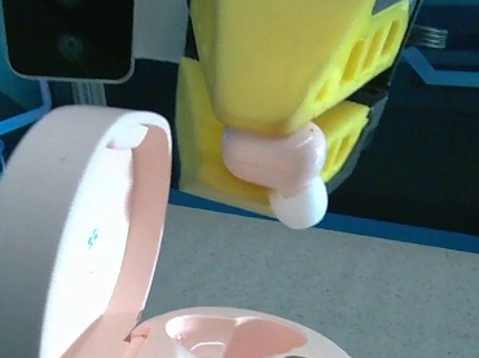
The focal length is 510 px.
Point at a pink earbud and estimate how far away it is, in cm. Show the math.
Location: (280, 163)
Edges: (239, 178), (320, 176)
Apparent size = sqrt((320 - 239)**2 + (178 - 176)**2) = 81 px
Real size ~ 1.6 cm
Depth = focal length * real size / apparent size = 510 * 1.6 / 81 = 10.1 cm
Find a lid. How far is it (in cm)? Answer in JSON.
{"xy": [75, 272], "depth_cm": 7.4}
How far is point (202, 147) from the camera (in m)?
0.106
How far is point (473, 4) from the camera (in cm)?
59.1
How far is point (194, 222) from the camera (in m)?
0.758
